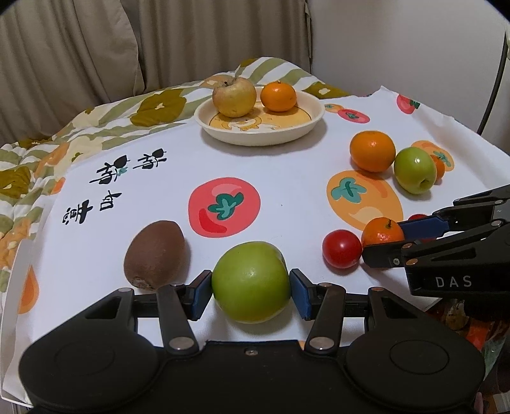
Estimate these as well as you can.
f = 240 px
the green apple near (249, 289) compared to the yellow apple near (234, 97), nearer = green apple
depth of the orange near (278, 96) (centimetres) = 34
spatial distance the cream plate near (306, 125) to the orange near (278, 96) (centimetres) = 11
the green apple near (249, 289) aperture needed (centimetres) = 4
which nearer the brown kiwi near (155, 254) or the cream plate near (306, 125) = brown kiwi
